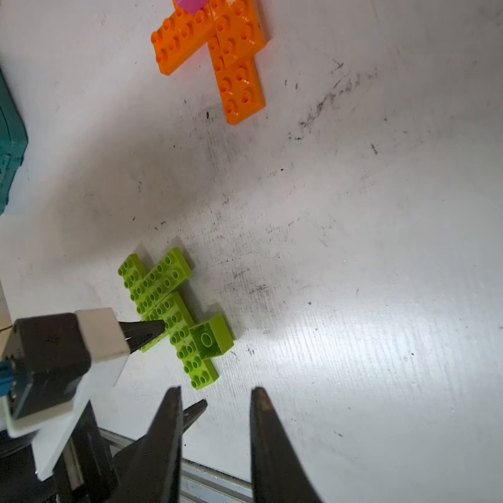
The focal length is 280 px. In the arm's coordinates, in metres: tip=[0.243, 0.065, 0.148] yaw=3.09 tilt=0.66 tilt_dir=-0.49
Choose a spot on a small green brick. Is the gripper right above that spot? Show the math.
Small green brick: at (211, 336)
Where the gripper would land: (330, 285)
Gap right in the image ≈ -0.100 m
Gap up in the image ≈ -0.063 m
Image right, in the arm's axes = (cos(yaw), sin(yaw)) = (cos(3.09), sin(3.09)) = (-0.999, 0.052)
Image up, in the arm's axes = (-sin(yaw), cos(yaw)) = (-0.052, -0.999)
Move = gap right · image right + gap up · image up = -0.100 · (-0.999, 0.052) + (-0.063) · (-0.052, -0.999) = (0.103, 0.058) m
New position = tip + move = (0.243, 0.065) + (0.103, 0.058) = (0.346, 0.123) m
Length of the move = √(0.103² + 0.058²) = 0.118 m
Lined up (within 0.02 m)? 0.118 ≥ 0.02, so no
